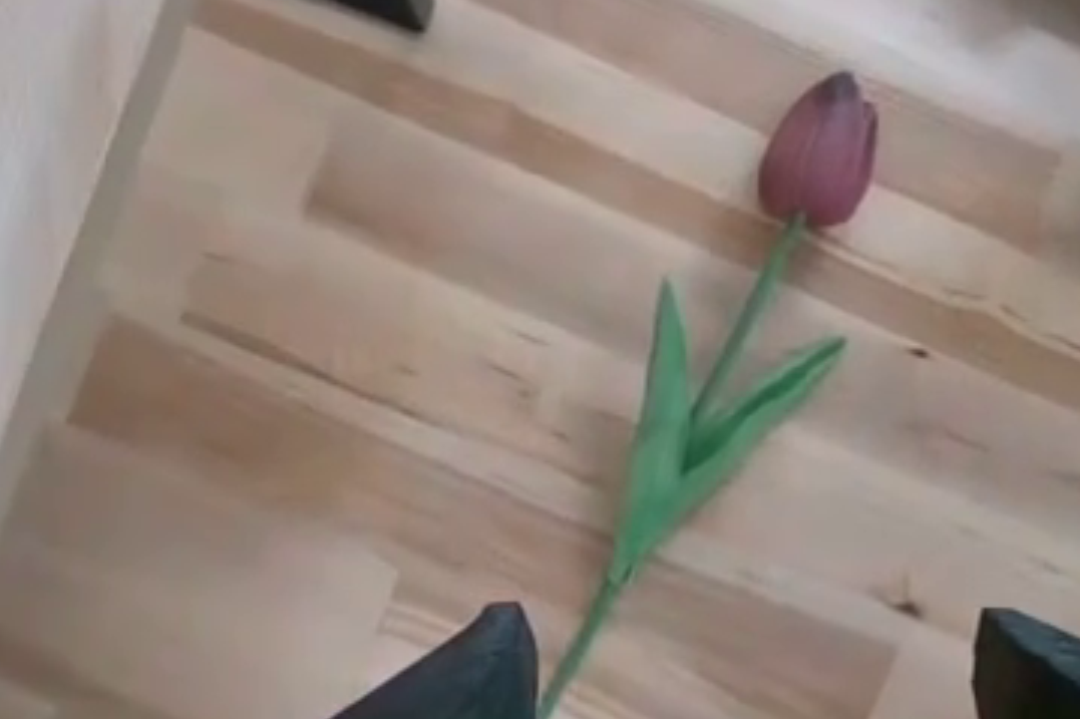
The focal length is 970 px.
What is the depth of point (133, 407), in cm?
31.4
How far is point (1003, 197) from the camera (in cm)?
34.3
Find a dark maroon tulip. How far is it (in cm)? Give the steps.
Location: (819, 160)
Opposite edges: (801, 216), (847, 76)
Span in pixels = sqrt((847 - 801)^2 + (216 - 76)^2) = 147 px
True span ≈ 4.5 cm
Depth = focal length * true span / span in pixels = 970 * 4.5 / 147 = 29.7 cm
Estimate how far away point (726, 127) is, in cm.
33.0
